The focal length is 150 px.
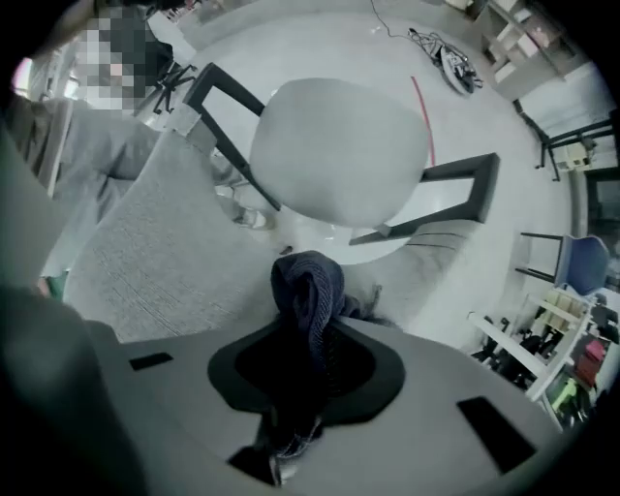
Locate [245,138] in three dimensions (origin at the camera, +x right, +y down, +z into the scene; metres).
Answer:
(-0.427, -0.701, 0.802)

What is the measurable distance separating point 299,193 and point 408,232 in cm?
25.1

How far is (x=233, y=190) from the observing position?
0.821 m

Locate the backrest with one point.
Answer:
(166, 253)

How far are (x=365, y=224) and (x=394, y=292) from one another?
0.217 metres

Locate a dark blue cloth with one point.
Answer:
[307, 295]

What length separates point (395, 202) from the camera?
0.302 metres

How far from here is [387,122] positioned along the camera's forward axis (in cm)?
25.7

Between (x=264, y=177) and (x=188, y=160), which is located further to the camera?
(x=264, y=177)

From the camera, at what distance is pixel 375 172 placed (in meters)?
0.287

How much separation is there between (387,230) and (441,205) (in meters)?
0.668

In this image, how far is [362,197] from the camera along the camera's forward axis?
0.306 meters

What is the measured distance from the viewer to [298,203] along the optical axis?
0.345m

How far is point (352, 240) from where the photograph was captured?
2.490 feet

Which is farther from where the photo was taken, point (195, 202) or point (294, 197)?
point (294, 197)

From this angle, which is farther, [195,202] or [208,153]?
[208,153]

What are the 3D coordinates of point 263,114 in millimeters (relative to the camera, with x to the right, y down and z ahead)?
(-126, -351, 313)

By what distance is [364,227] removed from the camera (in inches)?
13.31

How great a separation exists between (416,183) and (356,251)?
0.537 metres
